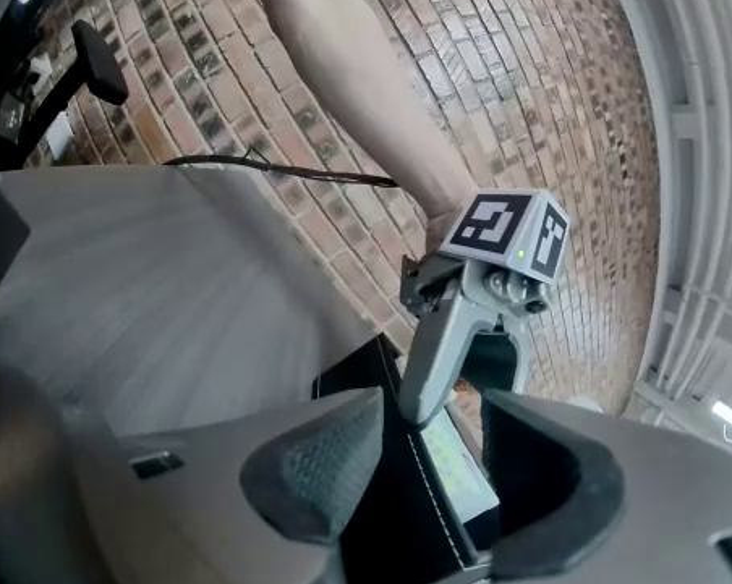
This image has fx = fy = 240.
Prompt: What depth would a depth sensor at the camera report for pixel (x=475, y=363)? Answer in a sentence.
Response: Pixel (x=475, y=363) is at a depth of 22.2 cm.

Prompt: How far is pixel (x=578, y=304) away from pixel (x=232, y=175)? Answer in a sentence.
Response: Measured point to point, pixel (x=578, y=304) and pixel (x=232, y=175) are 133.7 cm apart.

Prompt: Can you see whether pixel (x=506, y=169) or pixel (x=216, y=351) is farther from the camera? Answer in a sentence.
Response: Measured from the camera, the farther of pixel (x=506, y=169) and pixel (x=216, y=351) is pixel (x=506, y=169).

